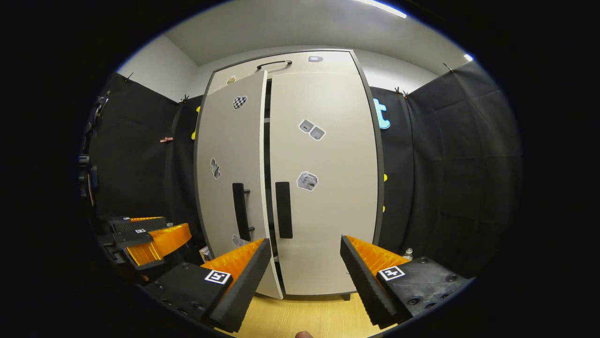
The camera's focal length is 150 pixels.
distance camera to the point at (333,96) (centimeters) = 32
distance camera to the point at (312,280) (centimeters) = 32
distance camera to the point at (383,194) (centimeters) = 32
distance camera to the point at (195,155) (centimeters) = 35
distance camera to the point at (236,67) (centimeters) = 37
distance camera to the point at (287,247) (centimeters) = 32
